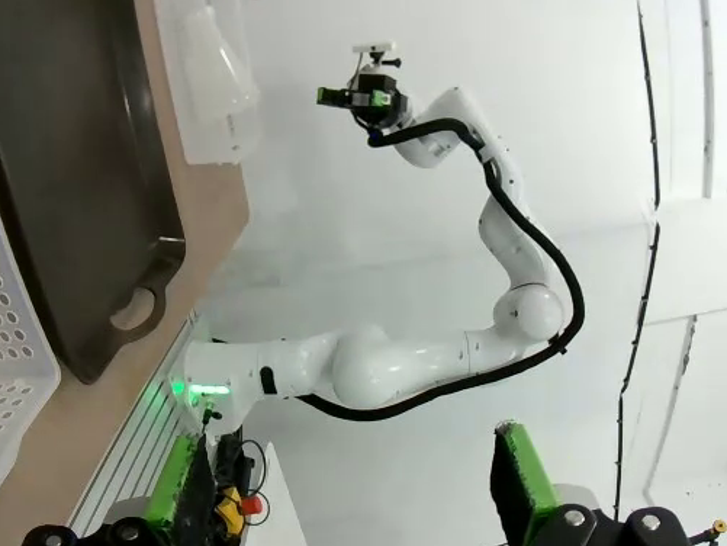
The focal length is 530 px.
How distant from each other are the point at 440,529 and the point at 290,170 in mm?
1796

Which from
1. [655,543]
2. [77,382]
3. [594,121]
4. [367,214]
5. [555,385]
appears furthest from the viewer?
[555,385]

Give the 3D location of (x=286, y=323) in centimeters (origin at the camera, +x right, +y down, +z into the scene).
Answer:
(-27.6, 18.0, 187.6)

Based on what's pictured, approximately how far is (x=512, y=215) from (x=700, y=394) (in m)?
1.78

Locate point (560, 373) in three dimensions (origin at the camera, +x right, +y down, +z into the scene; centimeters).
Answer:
(76.0, 38.3, 190.4)

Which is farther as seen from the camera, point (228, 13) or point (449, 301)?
point (449, 301)

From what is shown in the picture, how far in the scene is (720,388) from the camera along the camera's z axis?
1938mm

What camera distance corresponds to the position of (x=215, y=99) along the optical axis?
0.67 metres

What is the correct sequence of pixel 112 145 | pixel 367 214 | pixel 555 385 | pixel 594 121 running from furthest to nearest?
pixel 555 385 > pixel 367 214 > pixel 594 121 > pixel 112 145

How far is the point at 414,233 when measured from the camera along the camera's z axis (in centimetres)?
169.3

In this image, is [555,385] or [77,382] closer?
[77,382]

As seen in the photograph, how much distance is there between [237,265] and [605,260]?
49.83 inches

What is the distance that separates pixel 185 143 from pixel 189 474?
0.67 metres

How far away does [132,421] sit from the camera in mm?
754

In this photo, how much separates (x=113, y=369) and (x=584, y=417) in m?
2.00

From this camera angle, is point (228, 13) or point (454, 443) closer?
point (228, 13)

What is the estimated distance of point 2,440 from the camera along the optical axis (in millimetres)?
214

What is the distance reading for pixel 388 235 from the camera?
1707 mm

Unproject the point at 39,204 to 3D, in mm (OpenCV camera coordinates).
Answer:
(-260, -57, 368)

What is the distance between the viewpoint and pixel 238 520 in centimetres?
100.1

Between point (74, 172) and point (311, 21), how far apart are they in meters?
1.18

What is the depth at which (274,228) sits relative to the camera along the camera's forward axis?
1727 millimetres

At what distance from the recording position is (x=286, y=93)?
4.974ft
